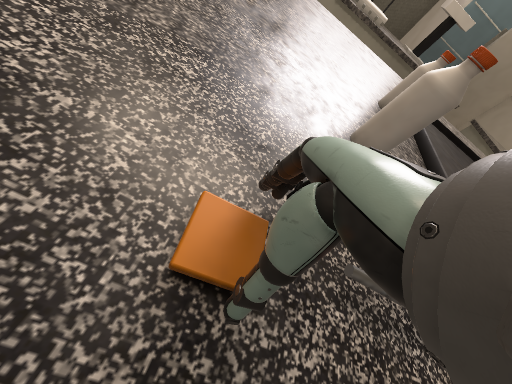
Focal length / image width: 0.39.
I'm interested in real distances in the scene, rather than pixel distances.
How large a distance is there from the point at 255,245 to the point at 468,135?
4.006m

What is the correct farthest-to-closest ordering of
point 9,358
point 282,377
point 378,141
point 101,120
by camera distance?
1. point 378,141
2. point 101,120
3. point 282,377
4. point 9,358

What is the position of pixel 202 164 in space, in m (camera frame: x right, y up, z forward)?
(-0.059, 0.030, 0.233)

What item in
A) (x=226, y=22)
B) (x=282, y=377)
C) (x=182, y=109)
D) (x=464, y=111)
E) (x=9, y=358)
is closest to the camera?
(x=9, y=358)

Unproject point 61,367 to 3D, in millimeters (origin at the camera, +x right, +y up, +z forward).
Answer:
(-107, -97, 117)

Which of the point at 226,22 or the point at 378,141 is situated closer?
the point at 378,141

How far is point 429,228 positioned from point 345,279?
24.1cm

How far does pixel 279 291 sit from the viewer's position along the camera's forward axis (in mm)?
205

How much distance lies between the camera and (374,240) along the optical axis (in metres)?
0.061

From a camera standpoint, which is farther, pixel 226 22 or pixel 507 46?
pixel 507 46

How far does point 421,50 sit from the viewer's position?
2.518 m

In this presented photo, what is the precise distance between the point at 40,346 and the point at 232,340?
0.115 m

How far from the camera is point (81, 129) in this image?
18.6 centimetres

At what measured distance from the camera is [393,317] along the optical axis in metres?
0.264

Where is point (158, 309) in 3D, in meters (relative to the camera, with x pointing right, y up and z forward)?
(-0.069, -0.084, 0.151)

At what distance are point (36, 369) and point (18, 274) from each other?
0.053 metres

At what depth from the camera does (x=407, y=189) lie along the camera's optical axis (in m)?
0.062

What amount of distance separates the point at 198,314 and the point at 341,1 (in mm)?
3014

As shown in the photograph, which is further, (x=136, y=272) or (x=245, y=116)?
(x=245, y=116)

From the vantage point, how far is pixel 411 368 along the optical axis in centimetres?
23.9

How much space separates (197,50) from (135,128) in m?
0.204

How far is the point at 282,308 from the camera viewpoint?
0.198m

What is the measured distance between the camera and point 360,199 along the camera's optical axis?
69 millimetres
